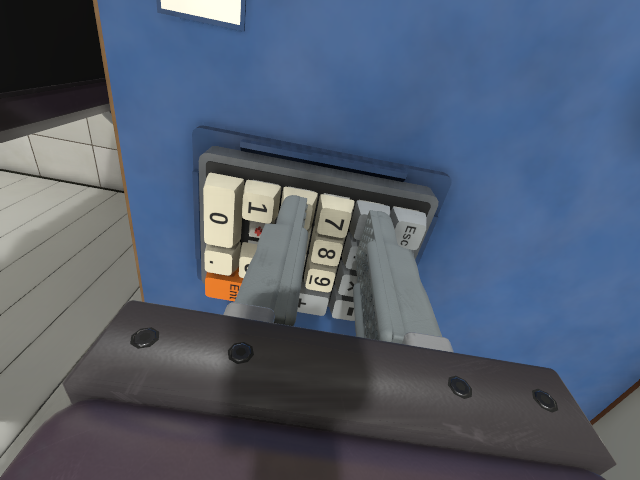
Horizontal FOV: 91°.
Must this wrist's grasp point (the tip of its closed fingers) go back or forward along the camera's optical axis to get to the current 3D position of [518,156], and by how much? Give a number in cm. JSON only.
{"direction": "forward", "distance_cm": 1.9}

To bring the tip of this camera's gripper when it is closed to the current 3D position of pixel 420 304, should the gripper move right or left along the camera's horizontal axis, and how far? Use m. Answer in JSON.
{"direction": "right", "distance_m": 0.024}

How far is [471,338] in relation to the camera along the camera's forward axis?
24.8 centimetres

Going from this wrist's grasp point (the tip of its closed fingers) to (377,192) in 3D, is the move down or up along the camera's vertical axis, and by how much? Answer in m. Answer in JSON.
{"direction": "up", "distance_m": 0.020}

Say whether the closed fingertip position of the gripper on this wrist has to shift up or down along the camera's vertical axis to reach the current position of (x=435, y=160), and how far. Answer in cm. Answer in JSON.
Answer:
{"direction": "up", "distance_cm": 3.9}

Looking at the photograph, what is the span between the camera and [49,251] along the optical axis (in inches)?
30.68

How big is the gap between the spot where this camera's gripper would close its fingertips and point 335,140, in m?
0.05

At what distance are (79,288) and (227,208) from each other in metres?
0.74

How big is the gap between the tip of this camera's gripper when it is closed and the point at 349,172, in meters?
0.04

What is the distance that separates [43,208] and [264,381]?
118.5cm

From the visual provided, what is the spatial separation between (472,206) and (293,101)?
0.12 meters

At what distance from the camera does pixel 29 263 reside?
73.5cm

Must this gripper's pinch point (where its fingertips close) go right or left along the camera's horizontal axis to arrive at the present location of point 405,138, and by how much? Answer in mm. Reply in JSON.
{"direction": "right", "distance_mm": 40}

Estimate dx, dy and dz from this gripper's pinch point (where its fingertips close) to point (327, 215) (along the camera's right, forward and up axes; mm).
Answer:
(-3, 0, 6)

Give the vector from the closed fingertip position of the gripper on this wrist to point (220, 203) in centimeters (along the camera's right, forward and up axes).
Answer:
(-5.5, 0.1, 1.2)

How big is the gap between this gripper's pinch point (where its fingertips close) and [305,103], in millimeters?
67

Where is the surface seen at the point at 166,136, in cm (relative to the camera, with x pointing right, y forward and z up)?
(-8.5, 17.5, 5.8)

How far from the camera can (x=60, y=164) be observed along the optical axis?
104.1 centimetres

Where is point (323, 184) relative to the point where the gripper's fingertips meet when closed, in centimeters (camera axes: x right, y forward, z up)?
(-0.4, 1.1, 2.4)

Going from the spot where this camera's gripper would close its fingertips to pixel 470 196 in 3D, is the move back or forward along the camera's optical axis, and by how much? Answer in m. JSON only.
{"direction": "forward", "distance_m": 0.032}
